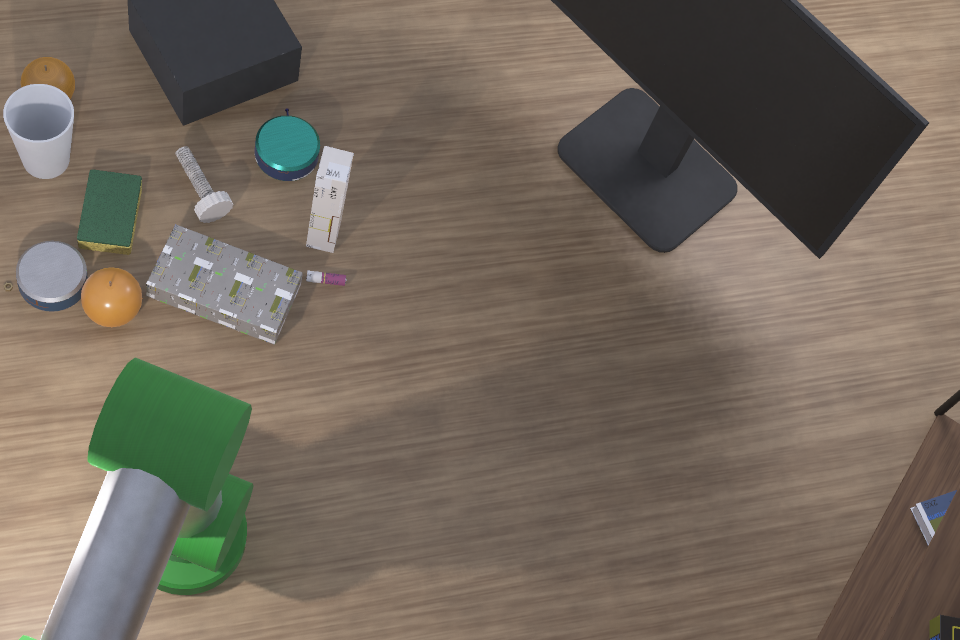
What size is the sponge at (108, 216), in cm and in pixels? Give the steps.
Actual size ≈ 10.7 cm
Endpoints: (103, 251), (116, 172)
Size in the image = √((116 - 103)² + (251 - 172)²) = 80 px
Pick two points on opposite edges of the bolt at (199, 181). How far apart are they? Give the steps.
Actual size ≈ 10.6 cm
Endpoints: (181, 148), (220, 218)
Size in the image = √((220 - 181)² + (218 - 148)²) = 80 px
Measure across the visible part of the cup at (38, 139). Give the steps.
Actual size ≈ 12.1 cm
Endpoints: (38, 84), (38, 177)
Size in the image = 177 - 84 = 93 px
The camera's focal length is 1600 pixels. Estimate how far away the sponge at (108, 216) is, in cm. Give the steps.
Distance from the camera = focal length · actual size / size in the image = 1600 · 10.7 / 80 = 214.0 cm
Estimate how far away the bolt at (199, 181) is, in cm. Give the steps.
Distance from the camera = focal length · actual size / size in the image = 1600 · 10.6 / 80 = 212.0 cm
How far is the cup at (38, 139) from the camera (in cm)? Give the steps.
Distance from the camera = focal length · actual size / size in the image = 1600 · 12.1 / 93 = 208.2 cm
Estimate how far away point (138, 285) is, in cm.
196.9
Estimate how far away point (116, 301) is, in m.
1.94
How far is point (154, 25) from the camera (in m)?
2.08
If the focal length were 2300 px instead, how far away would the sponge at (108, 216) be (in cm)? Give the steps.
Distance from the camera = focal length · actual size / size in the image = 2300 · 10.7 / 80 = 307.6 cm
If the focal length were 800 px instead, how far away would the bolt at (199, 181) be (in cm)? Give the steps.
Distance from the camera = focal length · actual size / size in the image = 800 · 10.6 / 80 = 106.0 cm
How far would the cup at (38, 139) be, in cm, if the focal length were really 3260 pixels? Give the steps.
Distance from the camera = focal length · actual size / size in the image = 3260 · 12.1 / 93 = 424.2 cm
